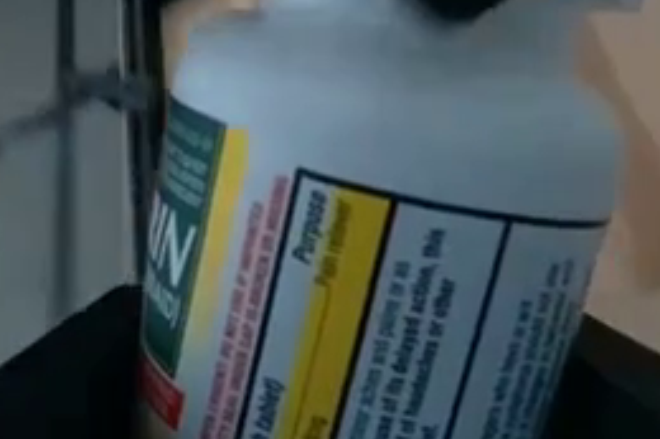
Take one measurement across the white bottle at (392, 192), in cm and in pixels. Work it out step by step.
Physical span: about 4.3 cm
Edges: (167, 149), (603, 234)
Apparent span = sqrt((603 - 167)^2 + (234 - 149)^2) = 444 px
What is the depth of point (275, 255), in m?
0.075
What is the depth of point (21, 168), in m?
2.187
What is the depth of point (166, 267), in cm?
8.2
